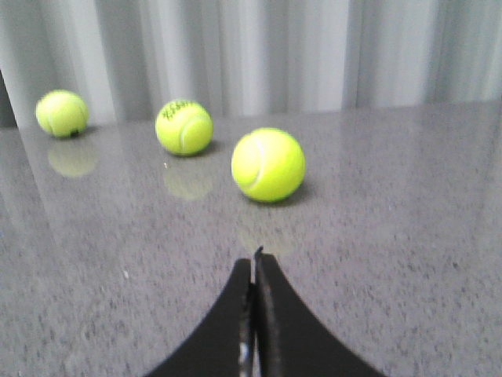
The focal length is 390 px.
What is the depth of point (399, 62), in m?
0.642
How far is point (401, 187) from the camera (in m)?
0.376
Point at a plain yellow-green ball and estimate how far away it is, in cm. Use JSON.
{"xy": [269, 165], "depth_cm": 32.5}
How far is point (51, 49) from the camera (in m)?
0.606
